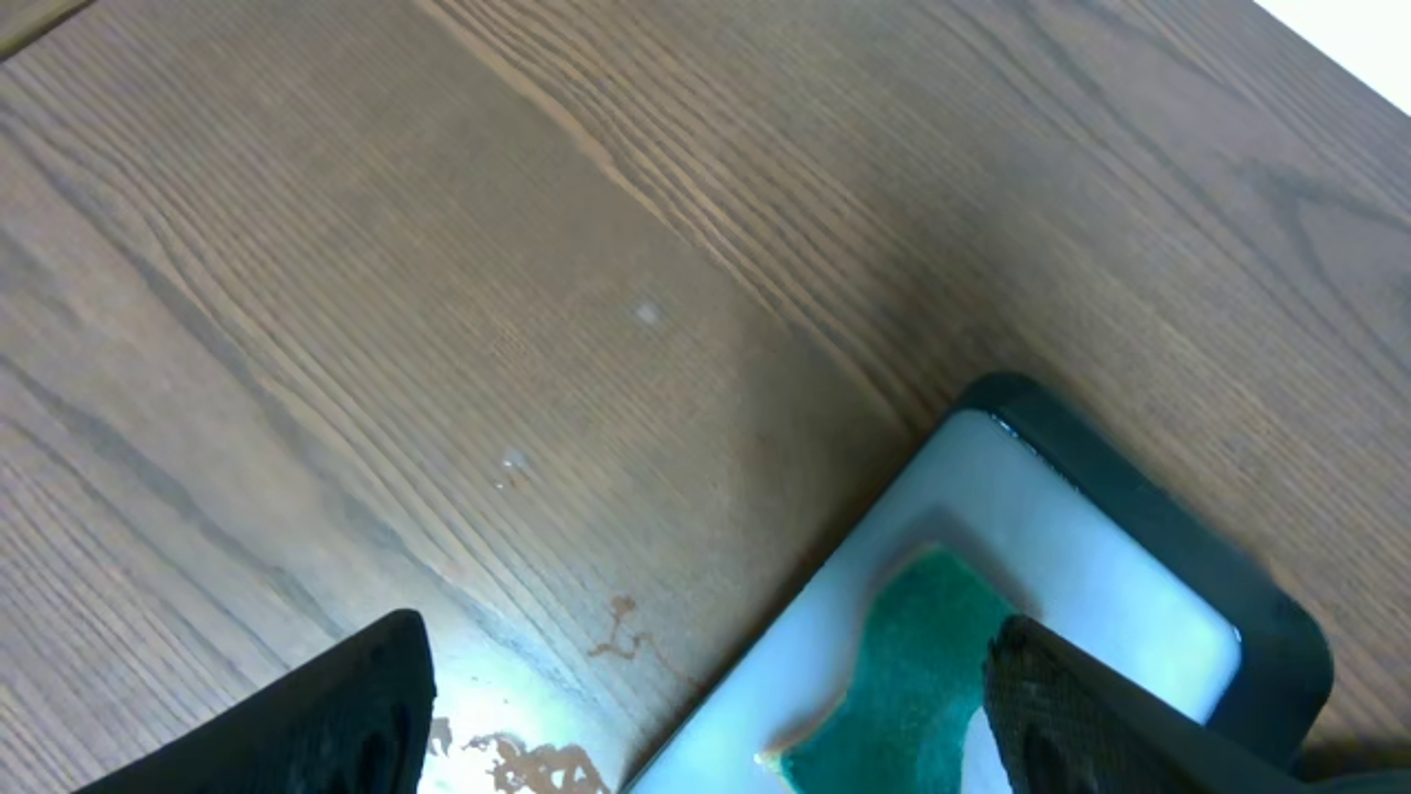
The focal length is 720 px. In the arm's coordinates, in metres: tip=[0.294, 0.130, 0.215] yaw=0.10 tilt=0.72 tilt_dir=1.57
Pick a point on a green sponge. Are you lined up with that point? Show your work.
Green sponge: pixel (885, 748)
Spot straight below the gripper: (659, 609)
Error right in the picture ≈ 0.087 m
Error up in the picture ≈ -0.051 m
Picture right, in the arm's axes = (cos(yaw), sin(yaw)) = (cos(0.10), sin(0.10)) = (0.995, 0.100)
Picture up, in the arm's axes = (-sin(yaw), cos(yaw)) = (-0.100, 0.995)
Move = error right · picture right + error up · picture up = 0.087 · (0.995, 0.100) + (-0.051) · (-0.100, 0.995) = (0.092, -0.042) m
Goal = tip + move = (0.294, 0.130) + (0.092, -0.042) = (0.386, 0.088) m
Distance to move = √(0.092² + (-0.042)²) = 0.101 m
Lined up (within 0.02 m)? 0.101 ≥ 0.02, so no
